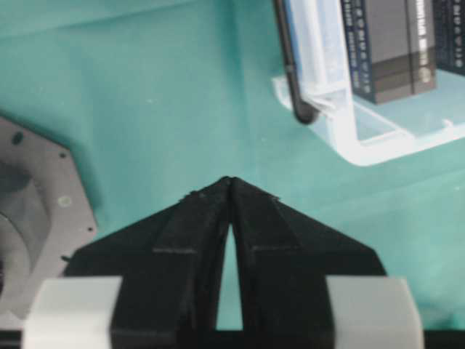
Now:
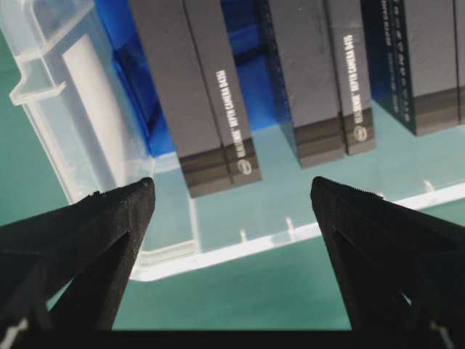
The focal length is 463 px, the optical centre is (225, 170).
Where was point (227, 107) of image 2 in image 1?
[419, 16]
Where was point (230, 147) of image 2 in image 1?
[416, 55]
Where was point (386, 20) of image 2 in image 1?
out of view
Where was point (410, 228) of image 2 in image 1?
on the gripper
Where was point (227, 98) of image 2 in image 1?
[420, 7]
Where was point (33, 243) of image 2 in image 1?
on the gripper
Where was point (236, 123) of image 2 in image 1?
[424, 32]
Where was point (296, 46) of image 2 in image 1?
out of view
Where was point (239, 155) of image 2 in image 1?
[422, 62]
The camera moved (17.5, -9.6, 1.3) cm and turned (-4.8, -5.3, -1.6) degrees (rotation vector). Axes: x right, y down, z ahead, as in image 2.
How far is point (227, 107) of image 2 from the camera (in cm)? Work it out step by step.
Same point in image 1: (419, 16)
Lens distortion: small
Without the rotation = (419, 16) rotated by (4.8, 5.3, 1.6) degrees = (484, -30)
Disparity in x = 484 - 227 = 257 px
Pixels from centre = 484 - 225 = 259 px
Depth = (focal length * move right - pixels from centre * move ahead) / disparity = (463 * 17.5 - 259 * 1.3) / 257 = (8102.5 - 336.7) / 257 = 7765.8 / 257 = 30.2 cm
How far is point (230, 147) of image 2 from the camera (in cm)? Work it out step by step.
Same point in image 1: (416, 55)
Lens distortion: small
Without the rotation = (416, 55) rotated by (4.8, 5.3, 1.6) degrees = (478, 13)
Disparity in x = 478 - 230 = 248 px
Pixels from centre = 478 - 225 = 253 px
Depth = (focal length * move right - pixels from centre * move ahead) / disparity = (463 * 17.5 - 253 * 1.3) / 248 = (8102.5 - 328.9) / 248 = 7773.6 / 248 = 31.3 cm
